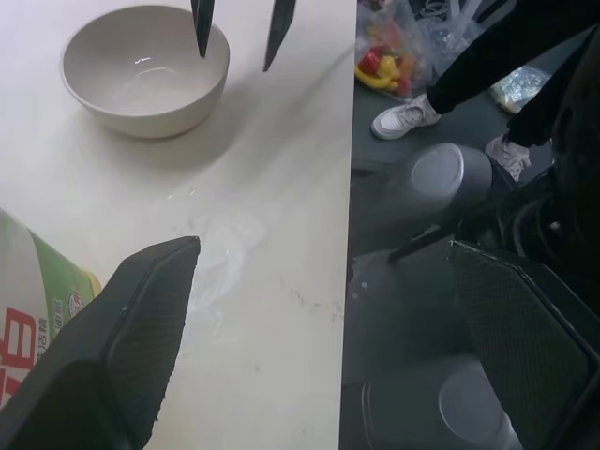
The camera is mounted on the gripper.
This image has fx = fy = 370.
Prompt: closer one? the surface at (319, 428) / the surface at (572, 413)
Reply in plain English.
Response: The nearer one is the surface at (572, 413).

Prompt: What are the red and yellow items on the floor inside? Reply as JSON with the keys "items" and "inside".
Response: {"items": "red and yellow items", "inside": "clear plastic bag"}

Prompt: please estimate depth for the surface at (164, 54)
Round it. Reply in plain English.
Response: Depth: 35 cm.

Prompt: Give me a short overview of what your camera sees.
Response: A white tabletop with some pale smudges holds a cream bowl, and part of a green and white package with red lettering shows at the left edge. To the right of the table, someone in dark trousers and white shoes is on a dark floor, near clear plastic bags and some dark equipment. Dark gripper fingers reach into view from the left and right.

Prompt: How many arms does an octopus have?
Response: An octopus has eight arms.

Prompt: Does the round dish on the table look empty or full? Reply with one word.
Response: Empty

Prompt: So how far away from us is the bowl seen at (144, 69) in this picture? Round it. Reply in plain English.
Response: 35 cm.

